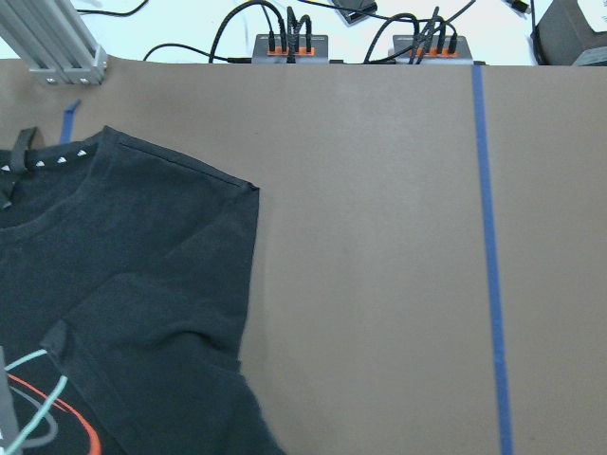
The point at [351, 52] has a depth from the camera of 22 in.
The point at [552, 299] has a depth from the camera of 15 in.
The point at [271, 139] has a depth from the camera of 17 in.
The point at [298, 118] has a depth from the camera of 17 in.
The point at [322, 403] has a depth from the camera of 14 in.
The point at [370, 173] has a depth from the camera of 16 in.
